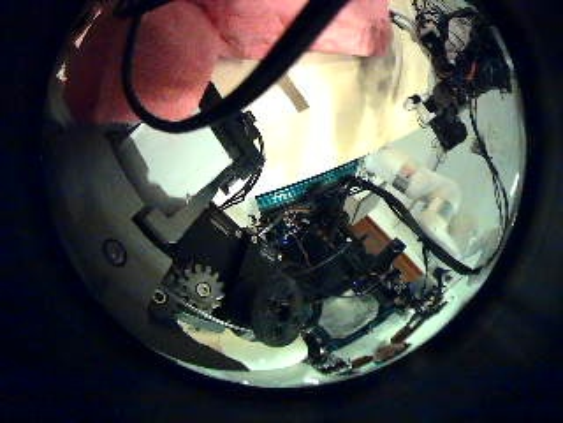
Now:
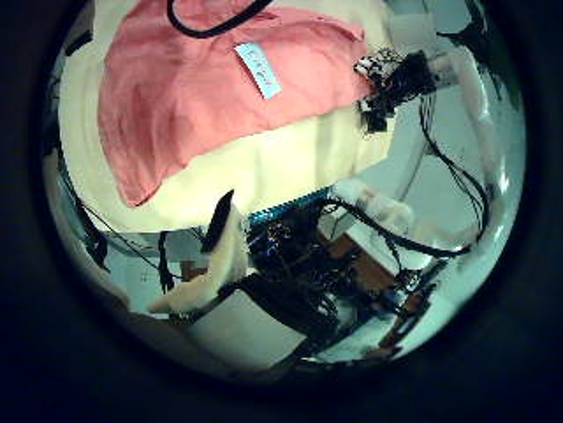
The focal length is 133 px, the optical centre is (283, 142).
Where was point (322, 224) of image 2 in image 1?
[344, 206]
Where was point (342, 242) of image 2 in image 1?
[364, 225]
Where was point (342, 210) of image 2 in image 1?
[367, 192]
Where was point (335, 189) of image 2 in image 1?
[367, 162]
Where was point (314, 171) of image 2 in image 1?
[346, 133]
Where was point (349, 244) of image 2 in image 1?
[370, 227]
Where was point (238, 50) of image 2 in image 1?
out of view
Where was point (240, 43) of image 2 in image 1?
out of view
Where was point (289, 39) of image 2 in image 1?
out of view
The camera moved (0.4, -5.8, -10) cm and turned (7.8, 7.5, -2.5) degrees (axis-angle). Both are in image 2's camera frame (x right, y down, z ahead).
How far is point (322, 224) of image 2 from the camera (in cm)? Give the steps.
Match in image 1: (344, 206)
Lens distortion: too large to triangulate
Depth ≈ 123.3 cm
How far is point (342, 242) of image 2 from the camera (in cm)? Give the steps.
Match in image 1: (364, 225)
Lens distortion: too large to triangulate
Depth ≈ 124.0 cm
